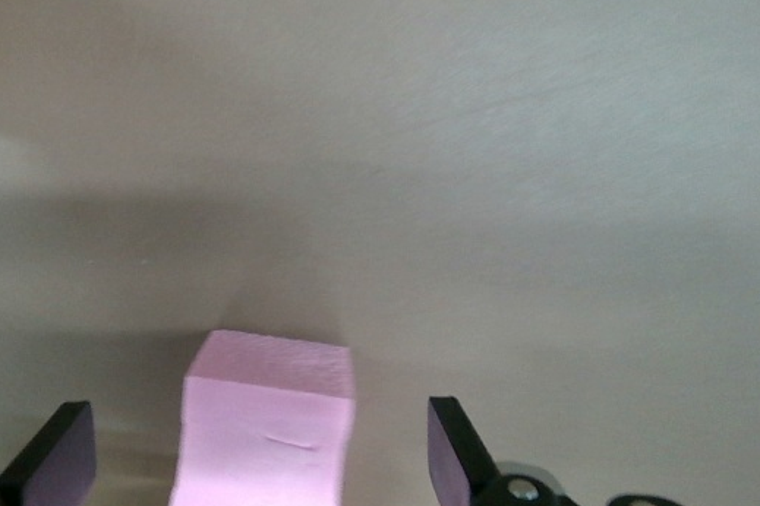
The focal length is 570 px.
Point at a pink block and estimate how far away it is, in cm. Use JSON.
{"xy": [268, 401], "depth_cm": 18.8}
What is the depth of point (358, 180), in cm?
24.6
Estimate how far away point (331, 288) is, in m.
0.249
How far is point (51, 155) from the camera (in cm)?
25.0
